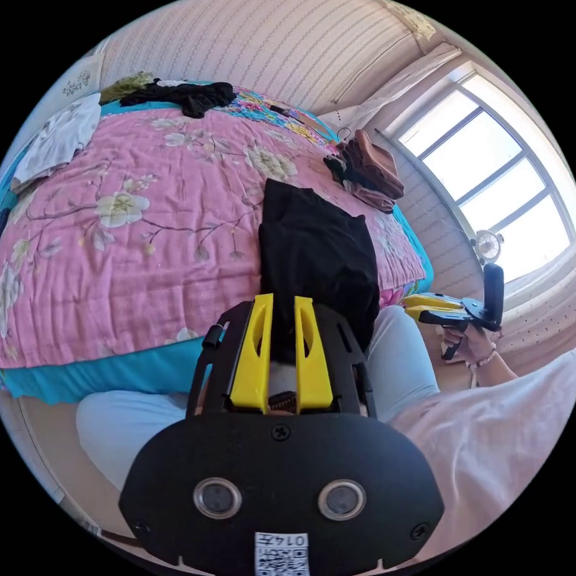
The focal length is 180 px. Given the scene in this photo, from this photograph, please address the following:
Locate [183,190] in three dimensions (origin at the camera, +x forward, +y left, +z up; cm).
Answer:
(26.4, 19.4, 18.2)

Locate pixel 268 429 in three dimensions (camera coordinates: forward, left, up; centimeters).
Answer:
(4.5, 0.6, -4.5)

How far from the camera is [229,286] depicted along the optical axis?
245 mm

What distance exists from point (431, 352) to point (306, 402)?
1.923m

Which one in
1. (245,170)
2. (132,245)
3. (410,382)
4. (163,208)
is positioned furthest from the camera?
(245,170)

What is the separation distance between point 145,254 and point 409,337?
58.2cm

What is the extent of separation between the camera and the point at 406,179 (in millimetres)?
1307

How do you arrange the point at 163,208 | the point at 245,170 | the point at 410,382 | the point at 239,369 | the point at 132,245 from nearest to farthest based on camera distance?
the point at 239,369 < the point at 132,245 < the point at 163,208 < the point at 410,382 < the point at 245,170

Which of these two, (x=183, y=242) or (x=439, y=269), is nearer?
(x=183, y=242)

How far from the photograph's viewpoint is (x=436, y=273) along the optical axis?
4.142 feet

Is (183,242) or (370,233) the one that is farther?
(370,233)

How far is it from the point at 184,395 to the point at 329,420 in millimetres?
273

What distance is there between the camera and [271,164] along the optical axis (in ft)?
1.487

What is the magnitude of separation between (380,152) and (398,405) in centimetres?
98.6

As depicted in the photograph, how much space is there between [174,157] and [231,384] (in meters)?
0.472

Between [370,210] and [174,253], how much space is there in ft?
2.428

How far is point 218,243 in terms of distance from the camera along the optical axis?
0.260 m

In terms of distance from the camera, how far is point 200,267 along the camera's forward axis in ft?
0.754

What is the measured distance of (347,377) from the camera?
67 millimetres

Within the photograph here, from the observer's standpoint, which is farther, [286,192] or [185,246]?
[286,192]

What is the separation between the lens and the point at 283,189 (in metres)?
0.387

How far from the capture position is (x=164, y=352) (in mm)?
186

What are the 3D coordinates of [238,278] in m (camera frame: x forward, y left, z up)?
(0.255, 0.074, 0.015)
